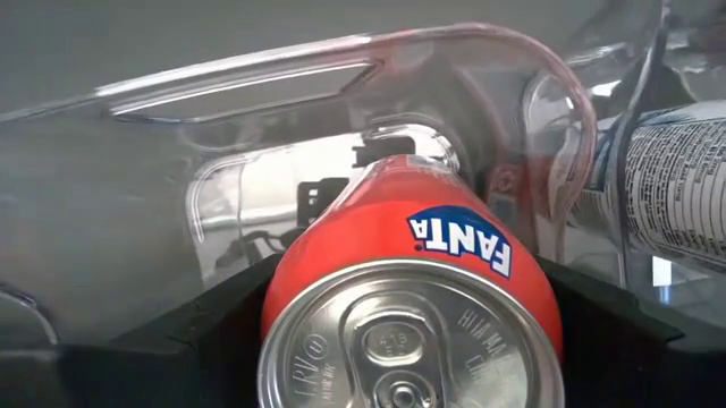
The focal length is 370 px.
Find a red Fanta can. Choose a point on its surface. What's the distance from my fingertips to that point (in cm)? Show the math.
Where the fingertips would meet: at (400, 271), depth ~ 11.0 cm
Red Fanta can: at (414, 288), depth ~ 7.2 cm
Forward = object depth - fingertip depth = 7.2 - 11.0 = -3.8 cm
Right of the fingertips ~ -0.1 cm
Down from the fingertips ~ -0.3 cm
Straight-line distance = sqrt(forward**2 + right**2 + down**2) = sqrt((-3.8)**2 + (-0.1)**2 + (-0.3)**2) = 3.8 cm
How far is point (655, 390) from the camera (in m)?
0.060
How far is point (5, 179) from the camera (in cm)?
20.3
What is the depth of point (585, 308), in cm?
7.4
